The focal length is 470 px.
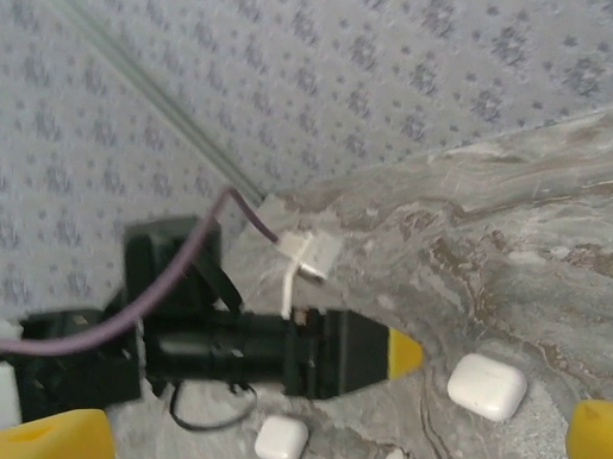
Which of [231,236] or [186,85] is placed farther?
[231,236]

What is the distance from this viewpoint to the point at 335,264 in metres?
0.631

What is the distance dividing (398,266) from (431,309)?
0.090 m

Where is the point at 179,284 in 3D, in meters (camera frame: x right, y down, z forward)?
(-0.084, 0.037, 0.312)

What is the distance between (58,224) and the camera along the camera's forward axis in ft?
2.548

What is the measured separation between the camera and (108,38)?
0.841 metres

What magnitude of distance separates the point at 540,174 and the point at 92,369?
1.505 ft

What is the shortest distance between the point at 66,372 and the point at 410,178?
49.5 cm

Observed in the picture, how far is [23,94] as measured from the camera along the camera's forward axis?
2.510 feet

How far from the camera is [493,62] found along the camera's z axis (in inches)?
21.16

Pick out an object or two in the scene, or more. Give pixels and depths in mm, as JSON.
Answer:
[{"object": "case", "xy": [487, 387], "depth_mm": 341}]

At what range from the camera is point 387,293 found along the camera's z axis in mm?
521

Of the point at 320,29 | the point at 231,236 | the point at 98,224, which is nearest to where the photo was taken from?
the point at 320,29

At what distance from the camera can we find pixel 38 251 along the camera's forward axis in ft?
2.471

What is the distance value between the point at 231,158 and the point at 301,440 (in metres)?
0.647

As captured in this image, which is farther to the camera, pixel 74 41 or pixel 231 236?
pixel 231 236

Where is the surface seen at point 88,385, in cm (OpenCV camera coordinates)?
(-13.8, 9.9, 29.6)

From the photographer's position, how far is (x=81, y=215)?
80.1cm
